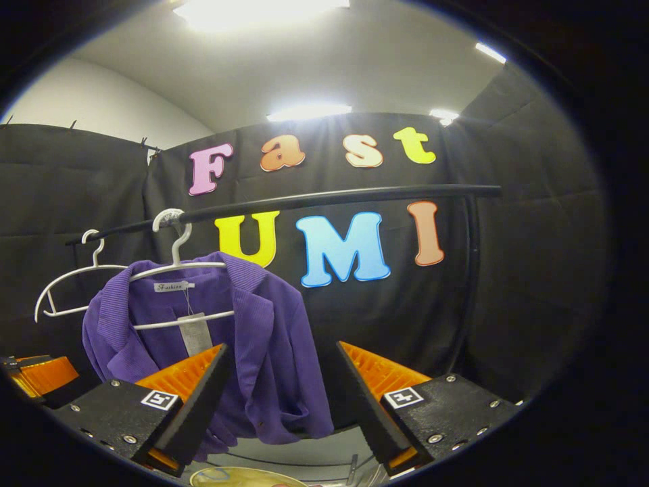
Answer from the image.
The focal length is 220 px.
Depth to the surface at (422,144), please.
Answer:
95.4 centimeters
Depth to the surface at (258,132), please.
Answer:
102.2 centimeters
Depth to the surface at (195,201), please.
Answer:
99.2 centimeters
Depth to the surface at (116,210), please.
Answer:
75.5 centimeters
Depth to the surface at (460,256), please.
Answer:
90.6 centimeters
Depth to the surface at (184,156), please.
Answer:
100.9 centimeters
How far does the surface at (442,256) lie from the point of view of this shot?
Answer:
90.8 centimeters
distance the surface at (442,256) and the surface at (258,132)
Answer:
118.5 centimeters
